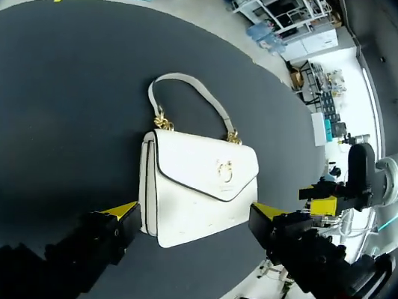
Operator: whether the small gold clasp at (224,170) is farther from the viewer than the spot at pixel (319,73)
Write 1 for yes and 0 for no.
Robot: 0
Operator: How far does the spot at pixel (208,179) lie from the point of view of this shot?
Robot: About 0.202m.
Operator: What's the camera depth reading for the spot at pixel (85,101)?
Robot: About 0.156m.
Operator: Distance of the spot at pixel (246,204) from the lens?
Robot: About 0.253m.
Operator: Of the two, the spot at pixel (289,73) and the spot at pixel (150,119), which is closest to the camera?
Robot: The spot at pixel (150,119).
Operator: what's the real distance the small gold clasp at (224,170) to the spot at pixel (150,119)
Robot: About 0.129m.
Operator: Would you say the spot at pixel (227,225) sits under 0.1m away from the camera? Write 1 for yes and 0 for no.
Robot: 0
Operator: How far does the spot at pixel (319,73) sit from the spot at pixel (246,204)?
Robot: About 5.729m.
